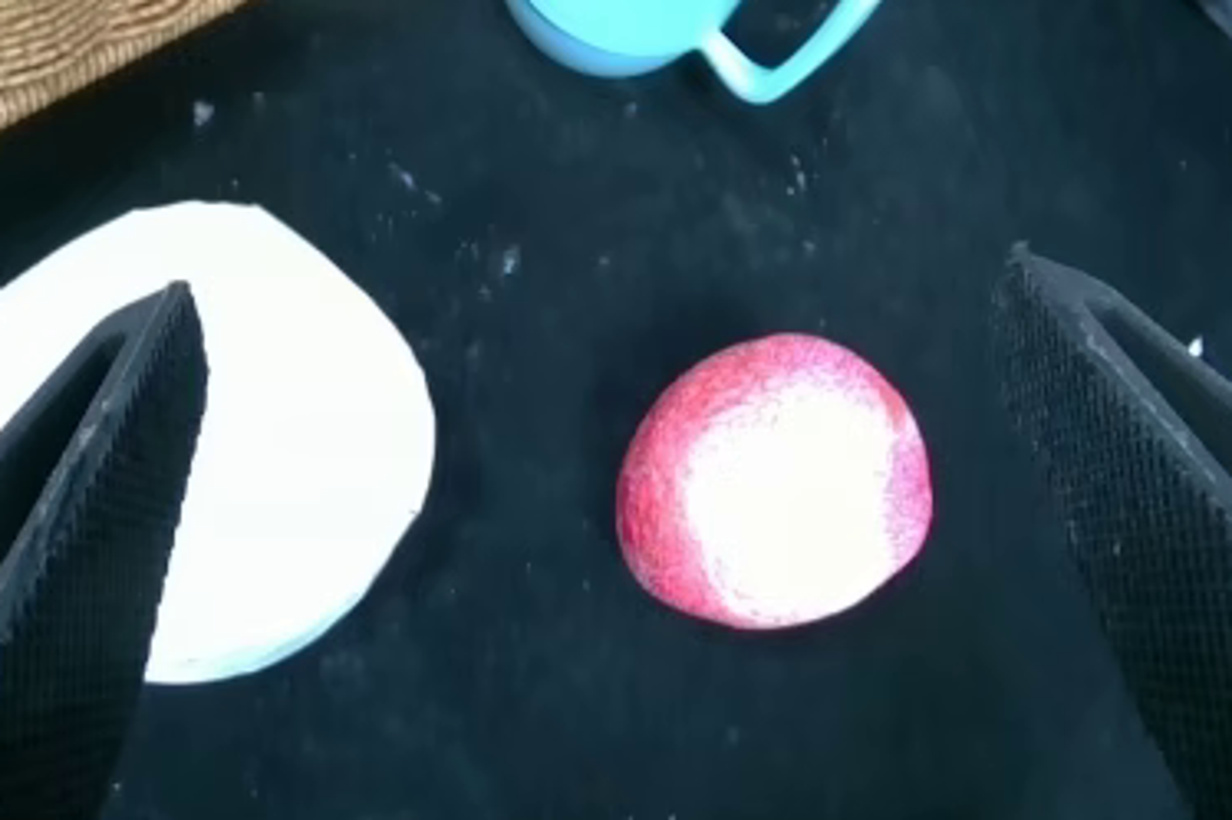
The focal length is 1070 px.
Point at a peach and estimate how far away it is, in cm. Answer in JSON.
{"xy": [775, 482], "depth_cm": 22.7}
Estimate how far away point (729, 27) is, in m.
0.333
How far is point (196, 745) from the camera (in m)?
0.233
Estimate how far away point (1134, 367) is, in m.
0.097
